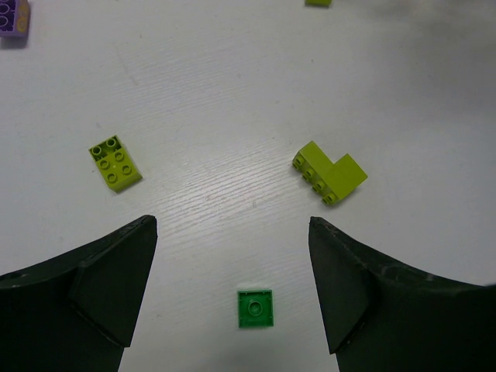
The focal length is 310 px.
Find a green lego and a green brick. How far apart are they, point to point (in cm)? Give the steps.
Green lego: pixel (119, 172), depth ≈ 30.1 cm
Green brick: pixel (333, 181), depth ≈ 29.6 cm
Difference across the image ≈ 21.1 cm
Depth difference = 30.1 - 29.6 = 0.5 cm
Total distance = sqrt(difference across the image^2 + depth difference^2) = sqrt(21.1^2 + 0.5^2) = 21.1 cm
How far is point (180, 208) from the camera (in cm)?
31.5
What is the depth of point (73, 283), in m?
0.078
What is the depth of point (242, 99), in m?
0.346
